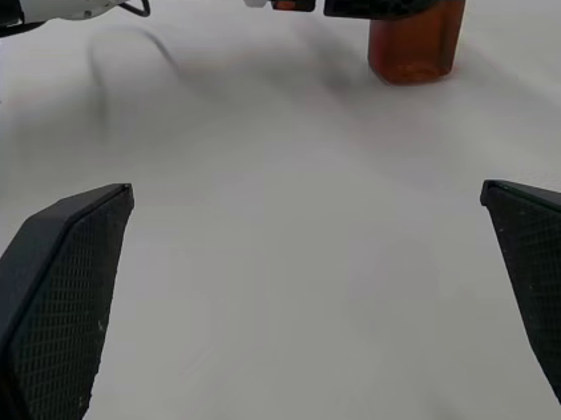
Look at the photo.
Q1. What is the depth value of the drink @ (412, 49) (inches)?
A1. 14.4 inches

Q2. Would the drink @ (412, 49) make it through a 3.6 inches-wide passage?
A2. Yes

